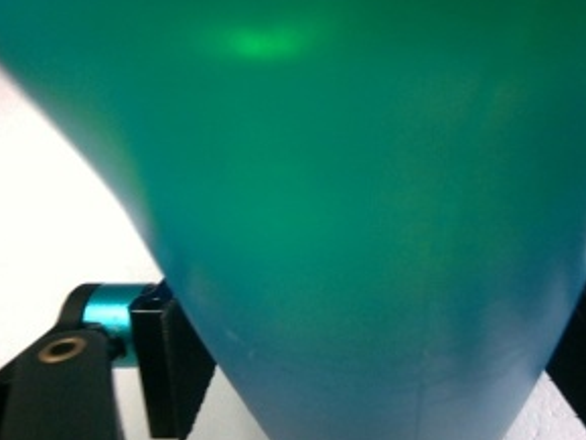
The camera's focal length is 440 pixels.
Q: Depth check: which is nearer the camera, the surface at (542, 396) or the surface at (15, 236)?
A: the surface at (542, 396)
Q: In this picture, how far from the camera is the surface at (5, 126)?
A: 28.6 centimeters
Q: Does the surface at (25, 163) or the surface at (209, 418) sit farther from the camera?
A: the surface at (25, 163)
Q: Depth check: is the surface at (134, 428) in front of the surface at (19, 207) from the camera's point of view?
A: yep
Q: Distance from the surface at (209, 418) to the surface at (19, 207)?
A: 15.9 centimeters
